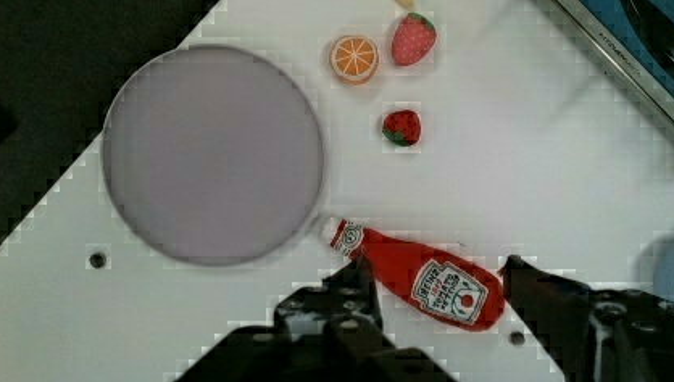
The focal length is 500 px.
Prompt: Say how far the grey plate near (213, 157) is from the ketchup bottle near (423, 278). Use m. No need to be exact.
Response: 0.27

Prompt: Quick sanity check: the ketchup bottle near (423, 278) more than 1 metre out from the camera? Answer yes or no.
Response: no

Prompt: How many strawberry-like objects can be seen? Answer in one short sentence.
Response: There are two strawberry-like objects.

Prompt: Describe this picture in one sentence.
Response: A black robot gripper is positioned around a red ketchup bottle on a white surface, with a round greyish-purple plate and some small fruit-like items nearby.

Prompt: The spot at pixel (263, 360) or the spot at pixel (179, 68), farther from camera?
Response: spot at pixel (179, 68)

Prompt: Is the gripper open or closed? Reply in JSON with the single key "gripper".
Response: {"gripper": "open"}

